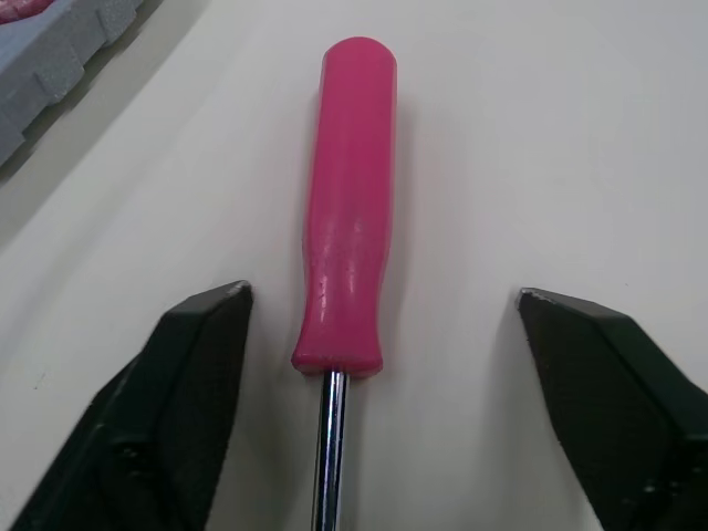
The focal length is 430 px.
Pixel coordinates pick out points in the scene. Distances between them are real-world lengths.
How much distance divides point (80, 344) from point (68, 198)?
0.127 feet

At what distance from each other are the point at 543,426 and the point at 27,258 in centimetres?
12.3

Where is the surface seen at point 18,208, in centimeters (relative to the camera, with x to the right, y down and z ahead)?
(-8.4, -1.5, 10.6)

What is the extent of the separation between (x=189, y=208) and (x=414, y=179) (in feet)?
0.190

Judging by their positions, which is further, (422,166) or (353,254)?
(422,166)

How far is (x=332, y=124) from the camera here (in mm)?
101

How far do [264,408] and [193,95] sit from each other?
0.292 ft

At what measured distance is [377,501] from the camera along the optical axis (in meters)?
0.084

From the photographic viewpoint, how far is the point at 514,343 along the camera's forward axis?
9.7 cm

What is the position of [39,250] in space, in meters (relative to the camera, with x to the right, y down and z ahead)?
(-0.075, -0.005, 0.102)

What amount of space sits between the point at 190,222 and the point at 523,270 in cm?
8.2

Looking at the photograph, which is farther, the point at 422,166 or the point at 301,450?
the point at 422,166

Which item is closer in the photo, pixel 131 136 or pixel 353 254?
pixel 353 254

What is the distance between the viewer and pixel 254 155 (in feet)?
0.380

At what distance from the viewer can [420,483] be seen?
0.279 feet

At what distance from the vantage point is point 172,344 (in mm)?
66

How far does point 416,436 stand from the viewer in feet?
0.291

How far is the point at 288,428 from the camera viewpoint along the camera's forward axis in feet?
0.294

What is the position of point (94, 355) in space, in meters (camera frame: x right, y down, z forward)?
(-0.057, 0.019, 0.094)

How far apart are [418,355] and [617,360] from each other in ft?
0.133

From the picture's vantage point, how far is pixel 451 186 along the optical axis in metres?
0.113
